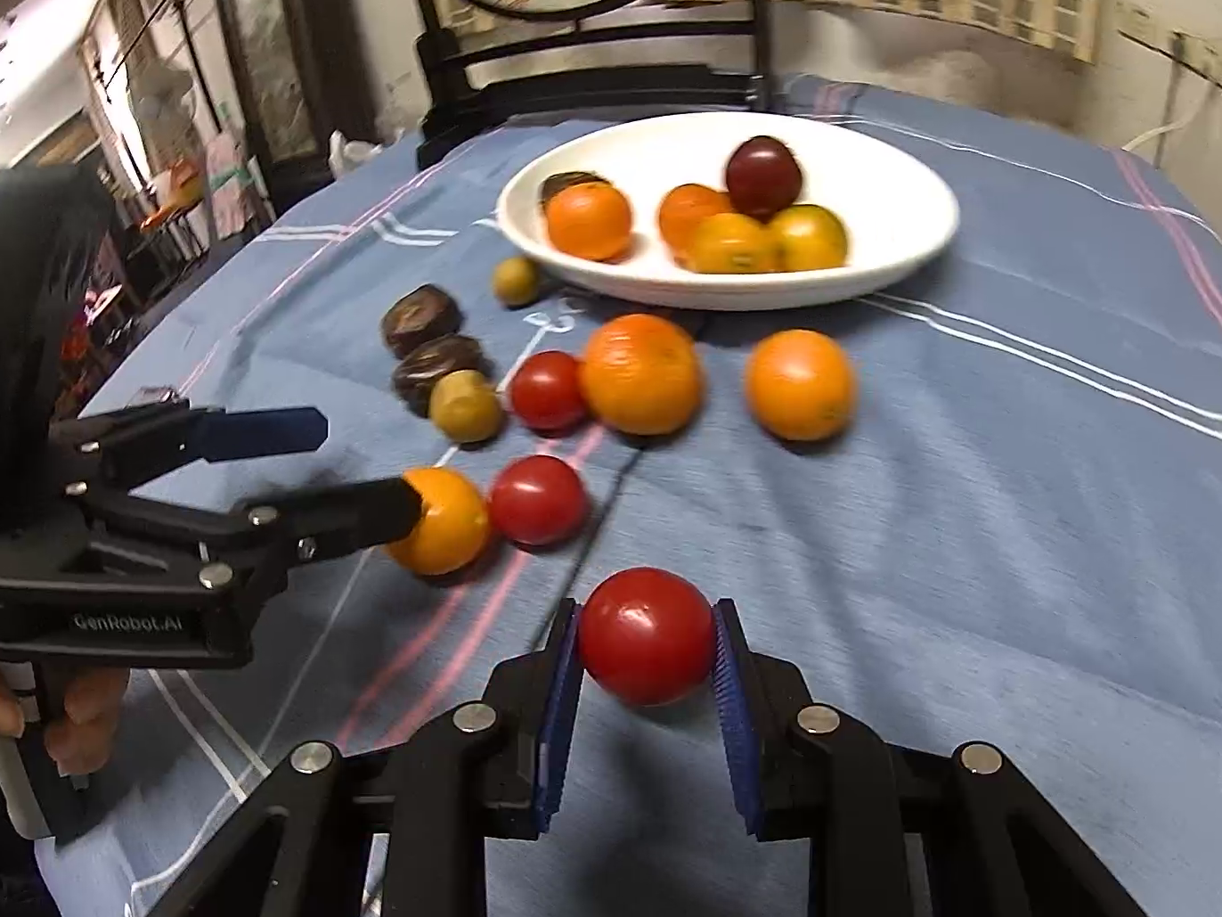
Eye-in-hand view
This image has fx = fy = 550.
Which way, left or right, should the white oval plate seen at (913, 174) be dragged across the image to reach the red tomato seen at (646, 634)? left
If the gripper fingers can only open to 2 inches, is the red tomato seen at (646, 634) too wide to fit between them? no
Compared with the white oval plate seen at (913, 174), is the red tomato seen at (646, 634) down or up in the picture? down
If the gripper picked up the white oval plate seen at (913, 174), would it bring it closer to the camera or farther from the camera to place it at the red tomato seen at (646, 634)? closer
